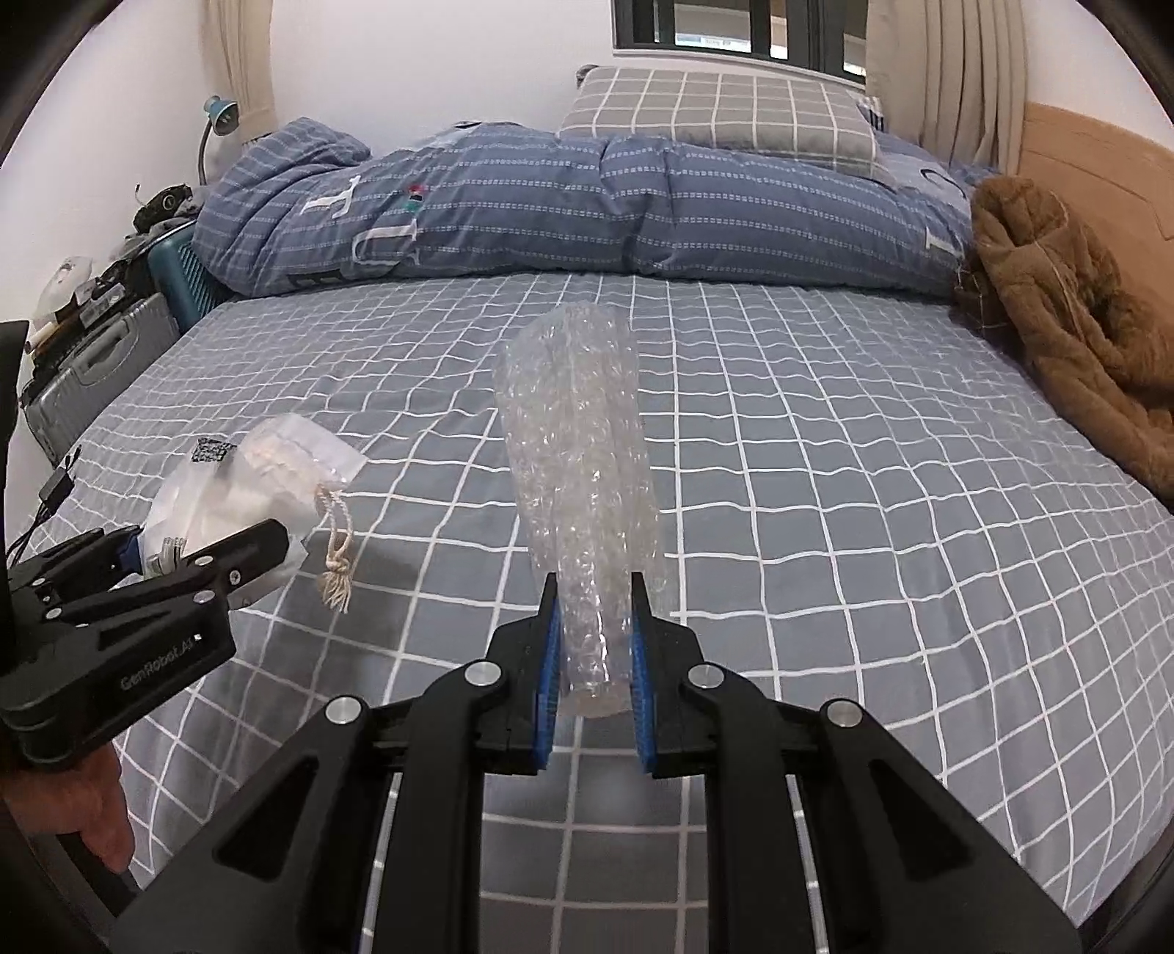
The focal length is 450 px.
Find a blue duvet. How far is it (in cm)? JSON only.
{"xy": [491, 197], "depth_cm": 56.5}
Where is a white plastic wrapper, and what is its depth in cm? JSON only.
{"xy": [580, 468], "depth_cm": 13.9}
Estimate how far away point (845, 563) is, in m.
0.245
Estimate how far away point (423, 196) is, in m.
0.582
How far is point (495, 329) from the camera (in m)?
0.512
